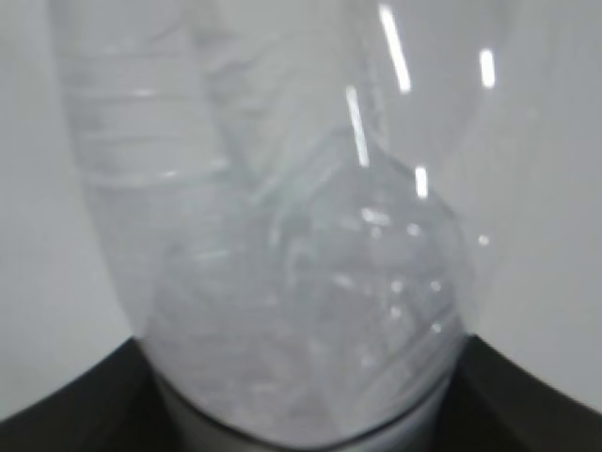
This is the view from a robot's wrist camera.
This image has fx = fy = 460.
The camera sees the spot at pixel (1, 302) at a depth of 27.1 cm.
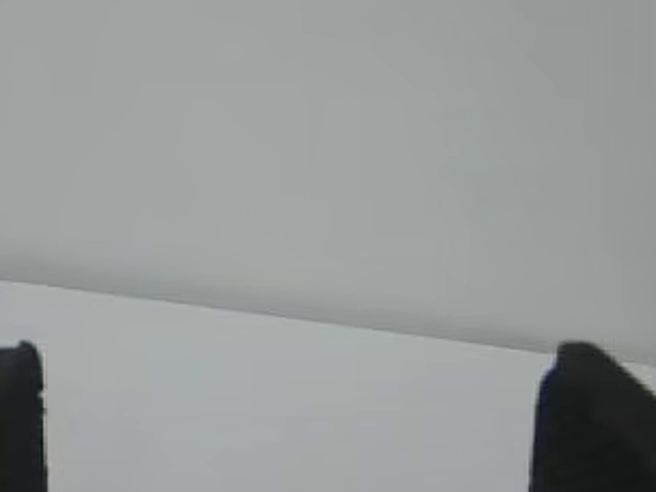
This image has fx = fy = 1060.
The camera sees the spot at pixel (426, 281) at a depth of 65.3 cm.
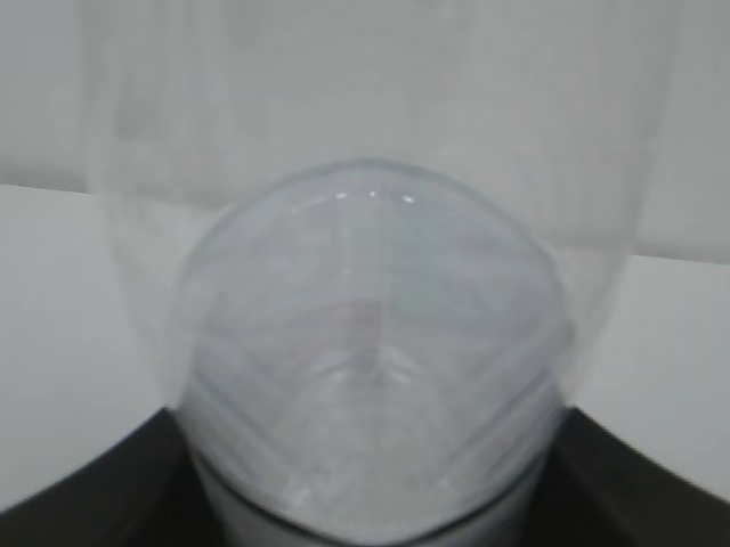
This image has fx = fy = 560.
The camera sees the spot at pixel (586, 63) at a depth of 33.1 cm.
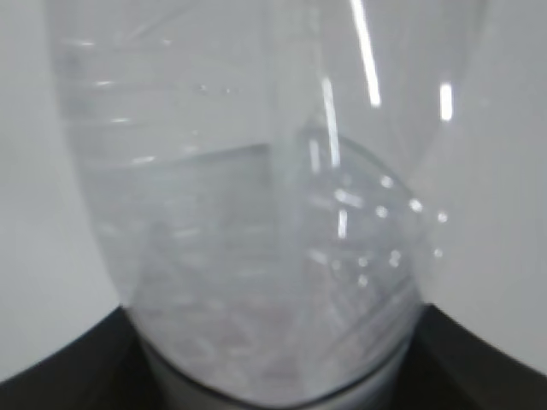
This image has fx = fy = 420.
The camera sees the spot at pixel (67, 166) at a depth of 44.6 cm.
